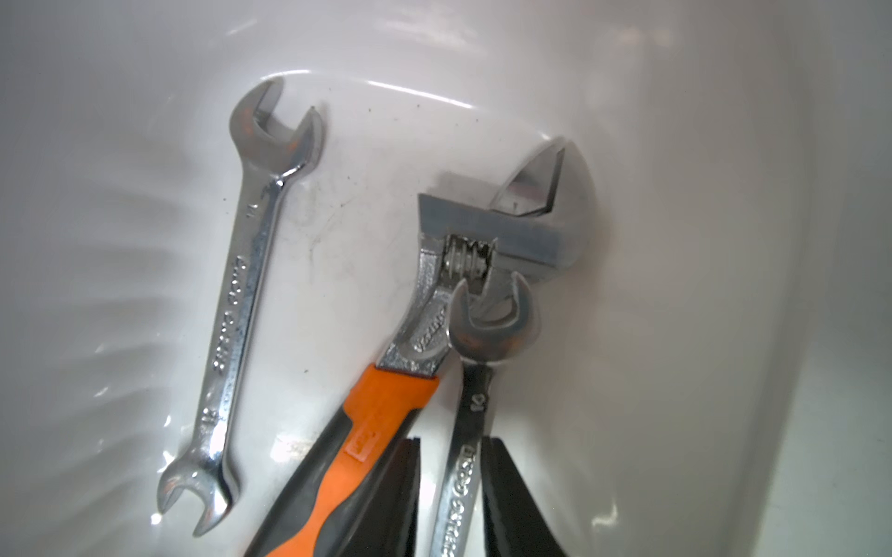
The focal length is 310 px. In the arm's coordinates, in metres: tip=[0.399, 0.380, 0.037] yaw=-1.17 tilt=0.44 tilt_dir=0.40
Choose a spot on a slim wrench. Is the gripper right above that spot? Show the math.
Slim wrench: at (470, 399)
Spot straight below the gripper: (446, 426)
Error right in the picture ≈ 0.009 m
Error up in the picture ≈ 0.010 m
Picture right, in the arm's axes = (cos(yaw), sin(yaw)) = (cos(-1.17), sin(-1.17)) = (0.390, -0.921)
Picture up, in the arm's axes = (-sin(yaw), cos(yaw)) = (0.921, 0.390)
Move = error right × picture right + error up × picture up = 0.009 × (0.390, -0.921) + 0.010 × (0.921, 0.390) = (0.013, -0.004) m
New position = tip + move = (0.399, 0.380) + (0.013, -0.004) = (0.412, 0.376) m
Distance to move = √(0.013² + (-0.004)²) = 0.014 m
Lined up (within 0.02 m)? 0.014 < 0.02, so yes
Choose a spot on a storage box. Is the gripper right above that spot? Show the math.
Storage box: at (409, 93)
Spot straight below the gripper: (446, 426)
Error right in the picture ≈ -0.013 m
Error up in the picture ≈ 0.108 m
Picture right, in the arm's axes = (cos(yaw), sin(yaw)) = (cos(-1.17), sin(-1.17)) = (0.390, -0.921)
Picture up, in the arm's axes = (-sin(yaw), cos(yaw)) = (0.921, 0.390)
Move = error right × picture right + error up × picture up = -0.013 × (0.390, -0.921) + 0.108 × (0.921, 0.390) = (0.094, 0.054) m
New position = tip + move = (0.399, 0.380) + (0.094, 0.054) = (0.493, 0.434) m
Distance to move = √(0.094² + 0.054²) = 0.108 m
Lined up (within 0.02 m)? 0.108 ≥ 0.02, so no
